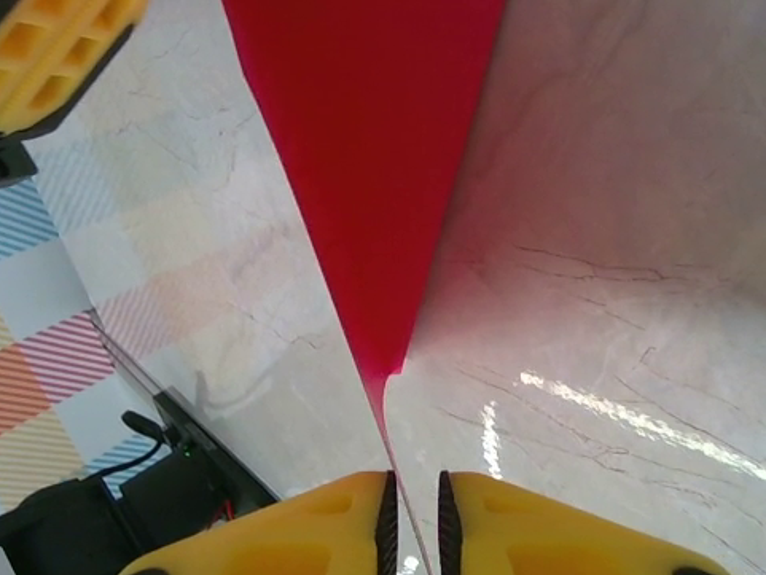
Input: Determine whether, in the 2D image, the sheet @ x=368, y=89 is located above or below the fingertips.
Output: Above.
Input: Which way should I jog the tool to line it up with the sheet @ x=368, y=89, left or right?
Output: Left.
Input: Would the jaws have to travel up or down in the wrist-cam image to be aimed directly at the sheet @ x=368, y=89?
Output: Up.
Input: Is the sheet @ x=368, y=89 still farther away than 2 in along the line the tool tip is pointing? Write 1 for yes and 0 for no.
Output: 1
